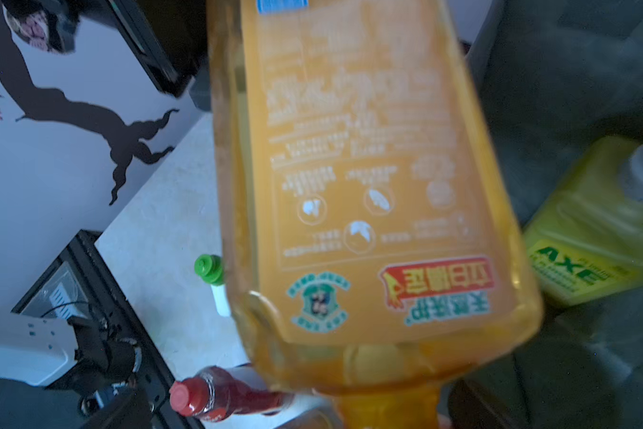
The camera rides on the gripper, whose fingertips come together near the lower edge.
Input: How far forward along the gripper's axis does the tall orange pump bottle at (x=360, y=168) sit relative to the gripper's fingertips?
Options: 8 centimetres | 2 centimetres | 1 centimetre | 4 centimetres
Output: 2 centimetres
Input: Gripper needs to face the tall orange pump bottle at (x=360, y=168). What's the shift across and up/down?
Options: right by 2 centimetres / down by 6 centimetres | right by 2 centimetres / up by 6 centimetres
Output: right by 2 centimetres / up by 6 centimetres
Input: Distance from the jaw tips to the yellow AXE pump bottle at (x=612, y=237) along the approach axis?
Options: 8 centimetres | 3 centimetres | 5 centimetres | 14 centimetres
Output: 14 centimetres
